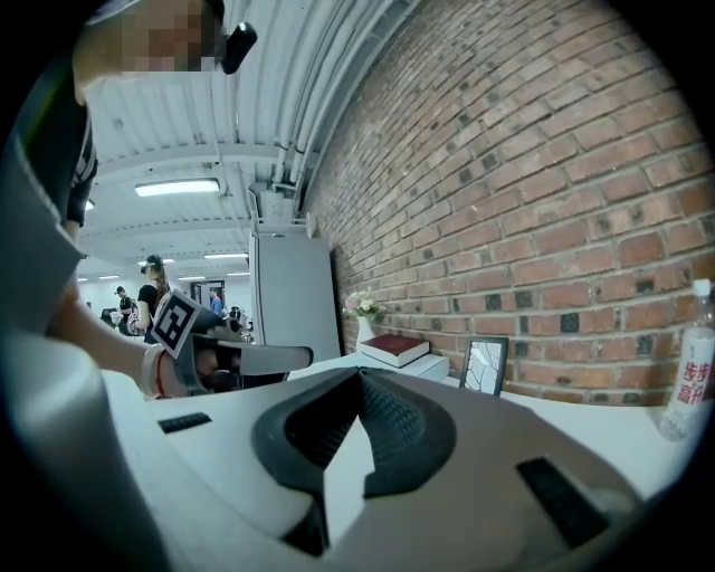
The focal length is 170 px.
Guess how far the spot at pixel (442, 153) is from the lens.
43.1 centimeters.

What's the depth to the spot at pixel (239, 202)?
253.4 centimeters.

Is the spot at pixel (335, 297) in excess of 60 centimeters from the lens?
Yes.

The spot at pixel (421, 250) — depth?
56.6 centimeters.

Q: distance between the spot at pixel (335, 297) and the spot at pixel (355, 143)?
114.1 centimeters.

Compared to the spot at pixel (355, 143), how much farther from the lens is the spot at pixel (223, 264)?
289.8 centimeters.

